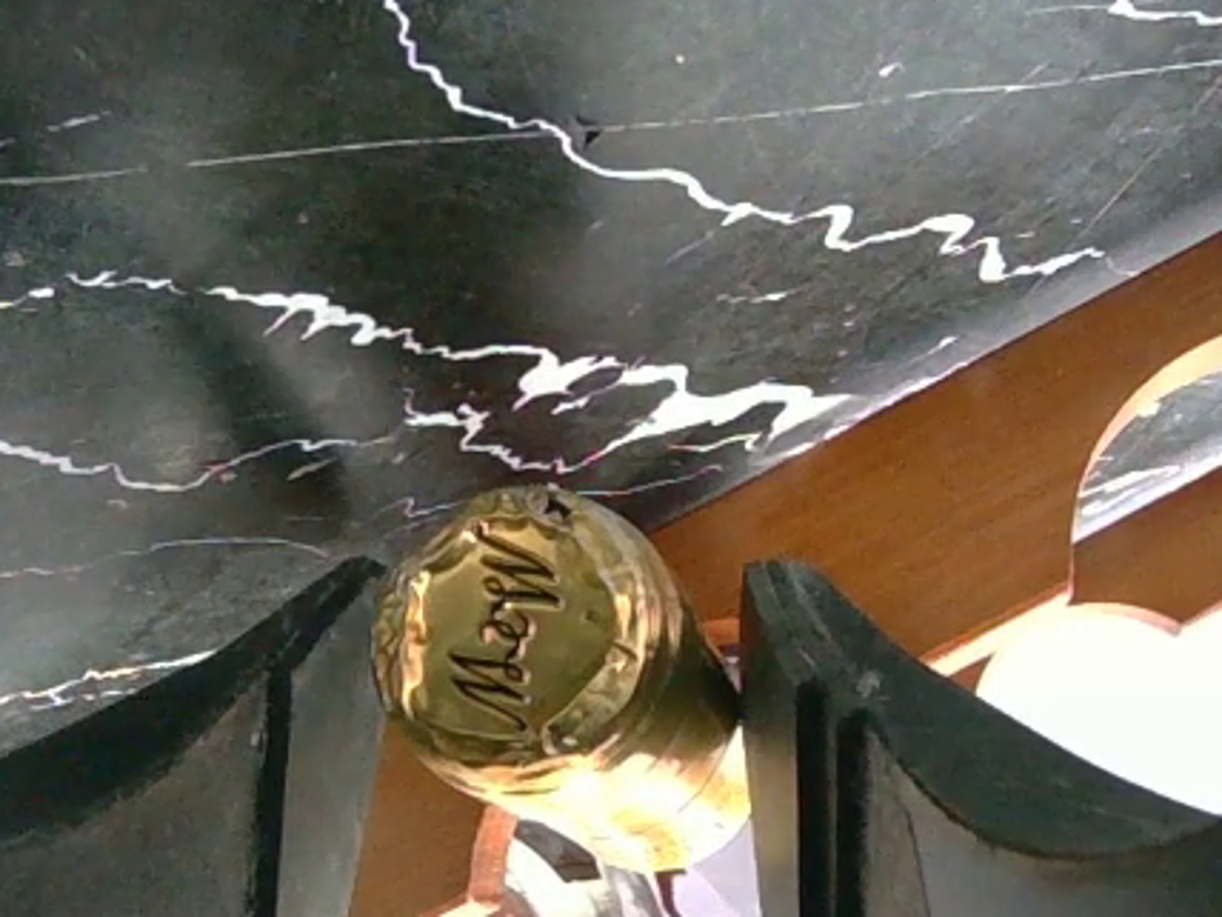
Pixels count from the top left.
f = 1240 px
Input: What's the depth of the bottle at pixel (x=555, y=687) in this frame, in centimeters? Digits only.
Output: 11.1
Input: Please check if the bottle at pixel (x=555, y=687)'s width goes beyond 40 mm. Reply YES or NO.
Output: NO
